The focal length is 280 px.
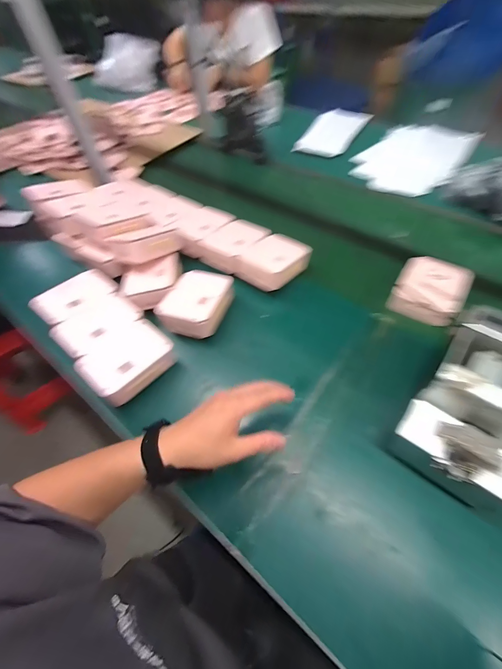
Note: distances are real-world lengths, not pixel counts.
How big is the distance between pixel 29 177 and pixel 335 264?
1.094 m

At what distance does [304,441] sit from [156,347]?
0.929 feet

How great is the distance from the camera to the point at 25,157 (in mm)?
987

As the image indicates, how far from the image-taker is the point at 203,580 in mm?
412

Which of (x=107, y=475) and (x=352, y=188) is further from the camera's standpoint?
(x=352, y=188)

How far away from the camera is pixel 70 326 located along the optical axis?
1.693 feet

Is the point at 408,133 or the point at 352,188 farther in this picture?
the point at 408,133

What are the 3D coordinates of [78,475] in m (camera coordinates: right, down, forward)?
(-0.208, 0.169, 0.341)

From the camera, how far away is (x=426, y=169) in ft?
2.556

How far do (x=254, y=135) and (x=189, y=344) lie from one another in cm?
89.1

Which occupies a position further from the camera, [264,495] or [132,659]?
[264,495]

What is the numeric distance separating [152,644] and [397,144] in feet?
3.918

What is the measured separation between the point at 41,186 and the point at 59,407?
99.4 cm

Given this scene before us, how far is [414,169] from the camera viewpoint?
787 millimetres

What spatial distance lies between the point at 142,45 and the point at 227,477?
75.73 inches

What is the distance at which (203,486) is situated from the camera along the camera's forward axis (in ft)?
1.238

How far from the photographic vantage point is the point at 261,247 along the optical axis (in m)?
0.584

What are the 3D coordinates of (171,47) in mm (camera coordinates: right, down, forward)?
(-373, -1344, 1326)

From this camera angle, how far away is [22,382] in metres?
1.393

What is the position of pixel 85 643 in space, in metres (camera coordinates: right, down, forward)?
(-0.120, 0.224, 0.205)

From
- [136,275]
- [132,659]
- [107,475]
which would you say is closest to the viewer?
[132,659]

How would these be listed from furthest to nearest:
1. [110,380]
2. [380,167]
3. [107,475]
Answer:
[380,167] > [110,380] > [107,475]

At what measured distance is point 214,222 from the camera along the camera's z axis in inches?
25.42
